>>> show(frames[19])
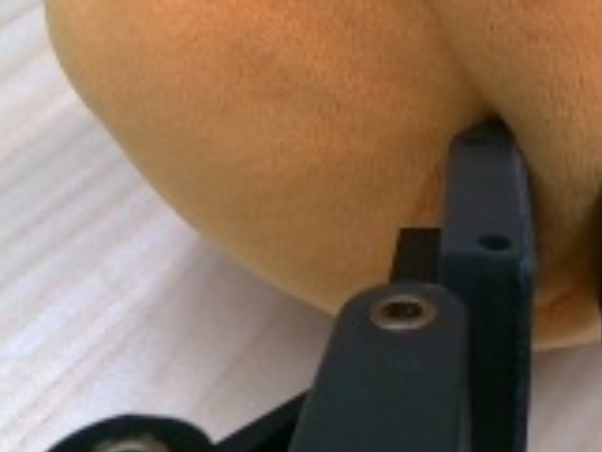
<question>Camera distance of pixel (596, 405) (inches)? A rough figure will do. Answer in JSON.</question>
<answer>{"result_in": 6}</answer>
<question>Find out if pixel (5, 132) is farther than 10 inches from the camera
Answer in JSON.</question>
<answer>{"result": false}</answer>
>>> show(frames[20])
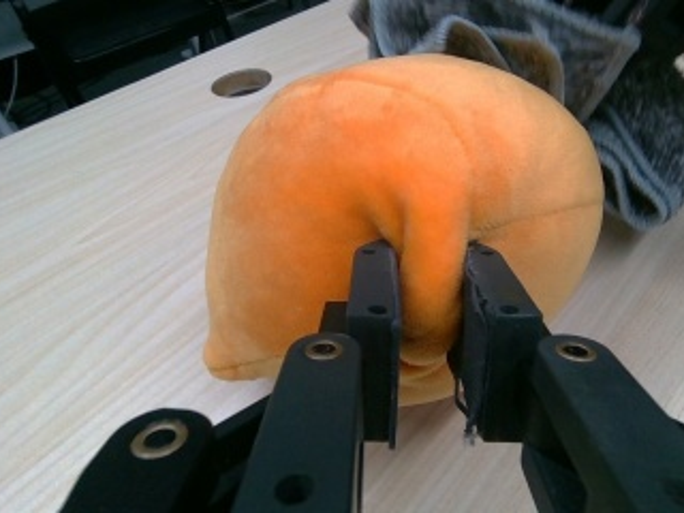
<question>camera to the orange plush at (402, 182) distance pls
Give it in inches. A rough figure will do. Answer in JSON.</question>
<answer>{"result_in": 4}</answer>
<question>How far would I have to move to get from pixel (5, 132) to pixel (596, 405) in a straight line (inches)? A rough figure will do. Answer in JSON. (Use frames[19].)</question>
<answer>{"result_in": 6}</answer>
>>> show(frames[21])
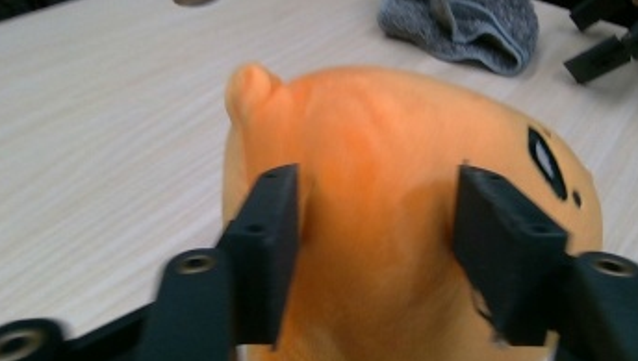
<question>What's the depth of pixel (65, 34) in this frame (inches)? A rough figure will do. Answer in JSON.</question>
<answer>{"result_in": 15}</answer>
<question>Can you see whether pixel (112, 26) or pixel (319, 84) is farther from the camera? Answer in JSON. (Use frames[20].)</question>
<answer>{"result": "pixel (112, 26)"}</answer>
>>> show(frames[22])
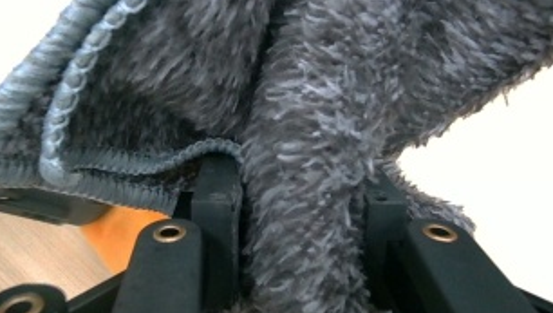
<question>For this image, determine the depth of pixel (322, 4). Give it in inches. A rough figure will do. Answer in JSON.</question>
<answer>{"result_in": 3}</answer>
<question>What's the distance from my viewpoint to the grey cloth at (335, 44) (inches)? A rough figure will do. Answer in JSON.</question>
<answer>{"result_in": 3}</answer>
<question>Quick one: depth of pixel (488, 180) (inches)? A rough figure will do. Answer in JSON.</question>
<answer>{"result_in": 11}</answer>
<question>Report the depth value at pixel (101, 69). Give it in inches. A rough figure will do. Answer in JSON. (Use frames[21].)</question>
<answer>{"result_in": 14}</answer>
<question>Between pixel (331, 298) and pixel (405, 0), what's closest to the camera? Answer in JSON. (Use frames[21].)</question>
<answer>{"result": "pixel (331, 298)"}</answer>
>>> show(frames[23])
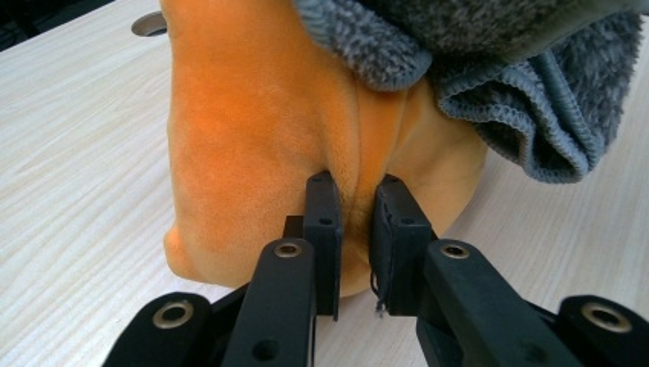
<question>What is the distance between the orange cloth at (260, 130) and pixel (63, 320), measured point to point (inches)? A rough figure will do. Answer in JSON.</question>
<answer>{"result_in": 6}</answer>
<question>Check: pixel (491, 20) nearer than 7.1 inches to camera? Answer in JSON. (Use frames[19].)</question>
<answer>{"result": true}</answer>
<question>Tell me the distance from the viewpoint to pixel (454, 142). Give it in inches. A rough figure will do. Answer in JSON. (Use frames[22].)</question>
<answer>{"result_in": 12}</answer>
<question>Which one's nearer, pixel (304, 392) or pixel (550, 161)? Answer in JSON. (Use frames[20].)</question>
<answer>{"result": "pixel (304, 392)"}</answer>
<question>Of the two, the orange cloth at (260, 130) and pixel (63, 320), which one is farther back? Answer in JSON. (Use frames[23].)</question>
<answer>{"result": "pixel (63, 320)"}</answer>
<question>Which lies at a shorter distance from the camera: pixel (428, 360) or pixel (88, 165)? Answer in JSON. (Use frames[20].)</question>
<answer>{"result": "pixel (428, 360)"}</answer>
